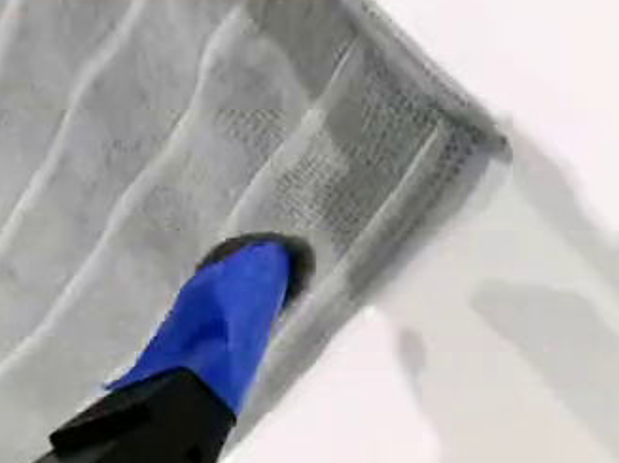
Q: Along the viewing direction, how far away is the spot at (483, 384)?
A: About 191 mm from the camera.
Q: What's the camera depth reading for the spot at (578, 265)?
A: Depth: 173 mm.
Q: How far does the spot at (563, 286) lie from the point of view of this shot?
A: About 175 mm from the camera.
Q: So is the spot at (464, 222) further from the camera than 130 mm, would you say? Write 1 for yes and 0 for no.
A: 1
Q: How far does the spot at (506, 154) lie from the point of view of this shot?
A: The camera is 173 mm from the spot at (506, 154).
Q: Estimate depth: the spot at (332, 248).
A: Somewhere near 190 mm.
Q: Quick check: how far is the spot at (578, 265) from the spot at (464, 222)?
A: approx 25 mm
